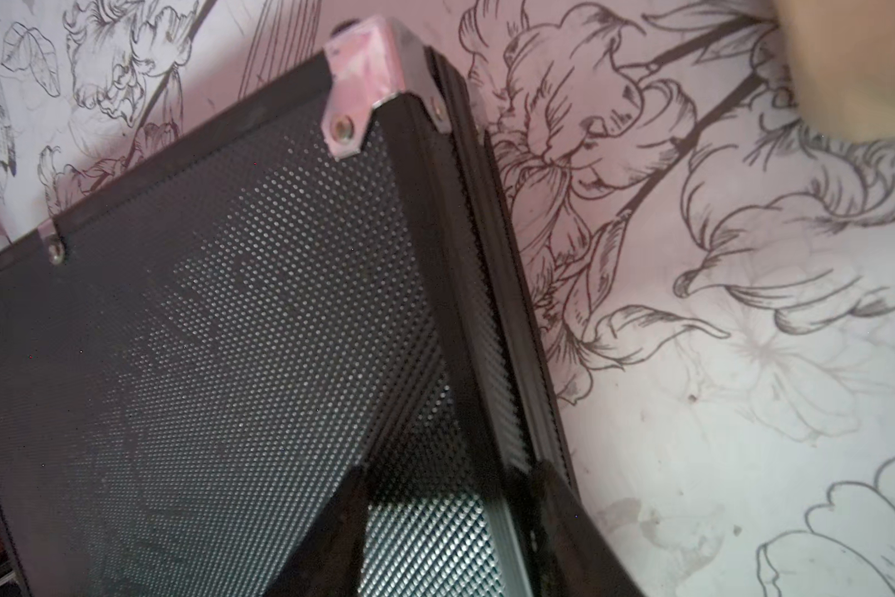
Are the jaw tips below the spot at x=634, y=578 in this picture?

No.

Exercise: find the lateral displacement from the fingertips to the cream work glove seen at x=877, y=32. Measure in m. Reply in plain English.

Centering the tool tip on the cream work glove seen at x=877, y=32 calls for a sideways translation of 0.092 m to the right.

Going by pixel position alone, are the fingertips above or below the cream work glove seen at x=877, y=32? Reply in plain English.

In the picture, the fingertips are below the cream work glove seen at x=877, y=32.

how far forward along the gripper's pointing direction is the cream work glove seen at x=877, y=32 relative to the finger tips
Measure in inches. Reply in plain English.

Measured along the approach axis, the fingertips are short of the cream work glove seen at x=877, y=32 by 1.3 in.

